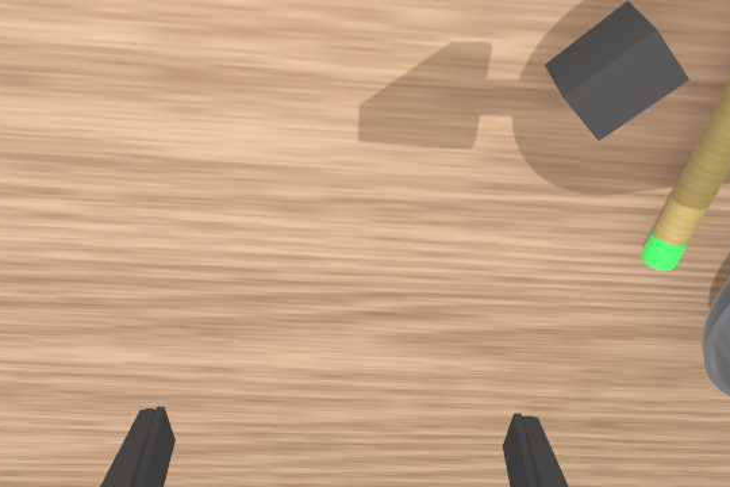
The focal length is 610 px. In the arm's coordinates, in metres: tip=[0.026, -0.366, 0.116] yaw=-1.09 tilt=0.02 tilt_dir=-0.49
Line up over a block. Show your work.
Block: at (615, 71)
Where the gripper would land: (341, 157)
Error right in the image ≈ 0.079 m
Error up in the image ≈ 0.045 m
Image right, in the arm's axes = (cos(yaw), sin(yaw)) = (cos(-1.09), sin(-1.09)) = (0.462, -0.887)
Image up, in the arm's axes = (-sin(yaw), cos(yaw)) = (0.887, 0.462)
Move = error right · image right + error up · image up = 0.079 · (0.462, -0.887) + 0.045 · (0.887, 0.462) = (0.076, -0.049) m
Target = tip + move = (0.026, -0.366) + (0.076, -0.049) = (0.102, -0.415) m
Distance to move = √(0.076² + (-0.049)²) = 0.090 m
Already lined up (within 0.02 m)? 0.090 ≥ 0.02, so no
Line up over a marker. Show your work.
Marker: at (721, 140)
Where the gripper would land: (341, 157)
Error right in the image ≈ 0.127 m
Error up in the image ≈ 0.016 m
Image right, in the arm's axes = (cos(yaw), sin(yaw)) = (cos(-1.09), sin(-1.09)) = (0.462, -0.887)
Image up, in the arm's axes = (-sin(yaw), cos(yaw)) = (0.887, 0.462)
Move = error right · image right + error up · image up = 0.127 · (0.462, -0.887) + 0.016 · (0.887, 0.462) = (0.073, -0.105) m
Target = tip + move = (0.026, -0.366) + (0.073, -0.105) = (0.099, -0.471) m
Distance to move = √(0.073² + (-0.105)²) = 0.128 m
Already lined up (within 0.02 m)? 0.128 ≥ 0.02, so no
